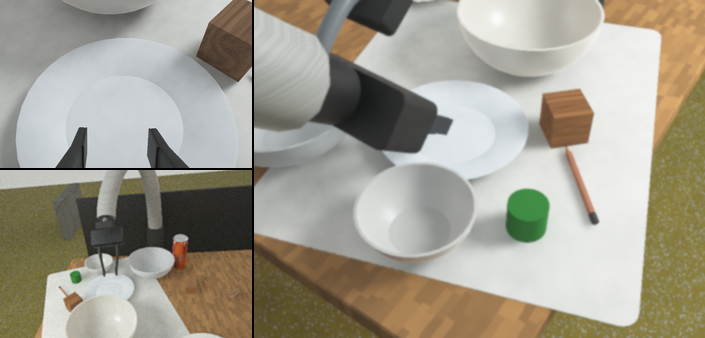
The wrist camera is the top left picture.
Is the gripper's aim off the cube at x=230, y=40 by no more than 5 centimetres? (yes/no)
No
how far ahead of the gripper tips is the cube at x=230, y=40 along its axis
Tell me briefly.
Looks like 6.5 centimetres.
